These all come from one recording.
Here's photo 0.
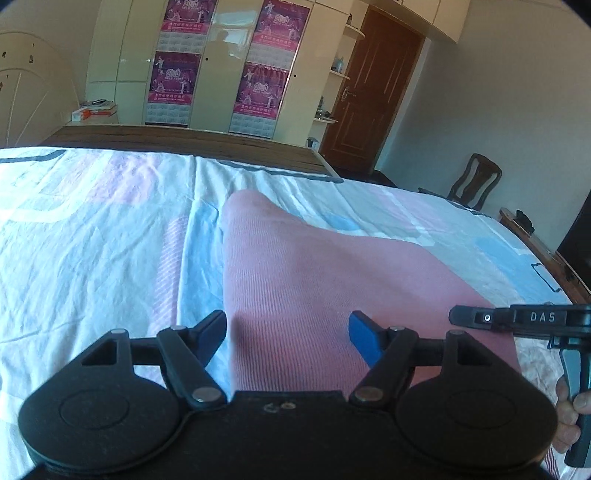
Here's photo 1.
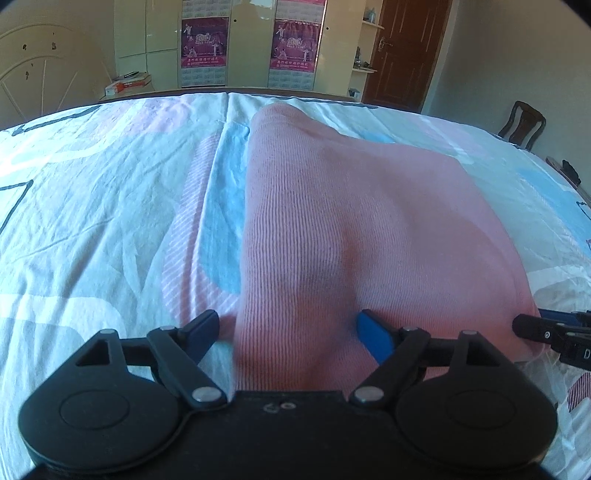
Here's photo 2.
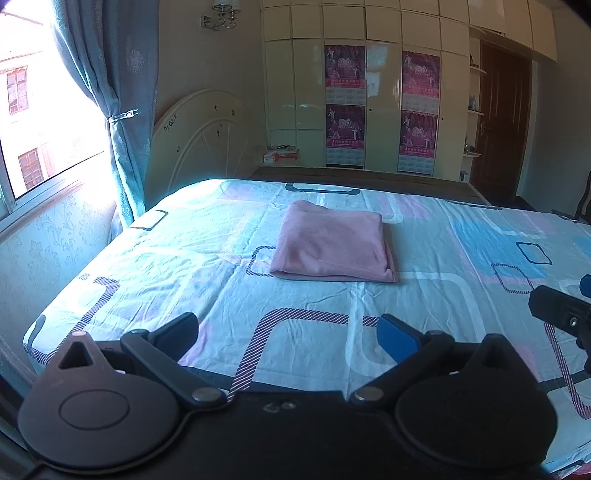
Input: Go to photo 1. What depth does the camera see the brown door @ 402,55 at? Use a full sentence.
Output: The brown door @ 402,55 appears at a camera distance of 2.33 m.
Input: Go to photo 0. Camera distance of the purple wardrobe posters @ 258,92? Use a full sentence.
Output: The z-distance from the camera to the purple wardrobe posters @ 258,92 is 2.08 m.
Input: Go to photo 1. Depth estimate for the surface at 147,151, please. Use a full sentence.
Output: The distance between the lens and the surface at 147,151 is 0.28 m.
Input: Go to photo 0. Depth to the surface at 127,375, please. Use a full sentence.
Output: The depth of the surface at 127,375 is 0.06 m.
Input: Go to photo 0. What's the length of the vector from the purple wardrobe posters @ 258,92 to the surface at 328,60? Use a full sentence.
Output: The purple wardrobe posters @ 258,92 and the surface at 328,60 sit about 0.70 m from each other.
